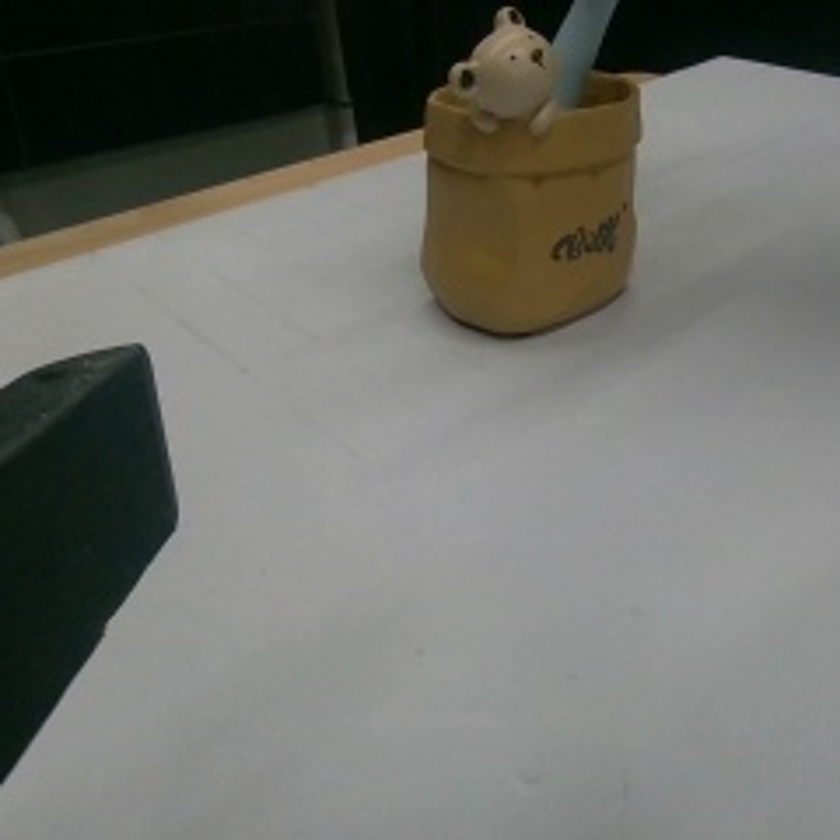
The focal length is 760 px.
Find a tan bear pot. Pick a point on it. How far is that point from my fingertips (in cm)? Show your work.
Where the fingertips would meet: pixel (543, 388), depth: about 10.8 cm
Tan bear pot: pixel (530, 208), depth: about 25.2 cm
Forward = object depth - fingertip depth = 25.2 - 10.8 = 14.4 cm
Right of the fingertips: about 0.2 cm
Down from the fingertips: about -6.6 cm
Total distance = sqrt(forward^2 + right^2 + down^2) = sqrt(14.4^2 + 0.2^2 + (-6.6)^2) = 15.8 cm
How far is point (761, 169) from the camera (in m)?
0.42
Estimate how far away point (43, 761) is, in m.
0.15
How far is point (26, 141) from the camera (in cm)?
141.5
